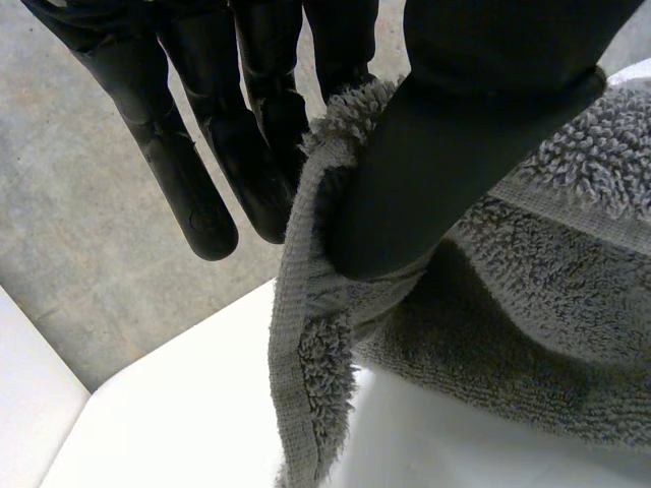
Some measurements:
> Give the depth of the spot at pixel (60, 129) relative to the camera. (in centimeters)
Roughly 57.1 cm
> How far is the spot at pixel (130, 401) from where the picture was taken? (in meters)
Roughly 0.518 m
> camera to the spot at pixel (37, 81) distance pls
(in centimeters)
Roughly 55.4 cm
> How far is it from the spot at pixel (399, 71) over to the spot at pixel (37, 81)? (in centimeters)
Roughly 55.8 cm
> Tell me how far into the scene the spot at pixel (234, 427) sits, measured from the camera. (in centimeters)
Roughly 35.6 cm
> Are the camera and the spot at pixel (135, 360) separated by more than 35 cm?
Yes
